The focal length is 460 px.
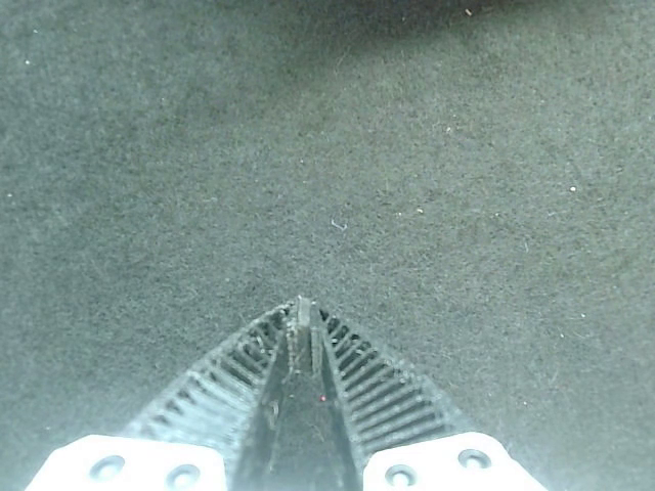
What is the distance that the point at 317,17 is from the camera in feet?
0.502

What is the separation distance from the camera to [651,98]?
0.481 feet

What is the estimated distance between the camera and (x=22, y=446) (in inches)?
5.95
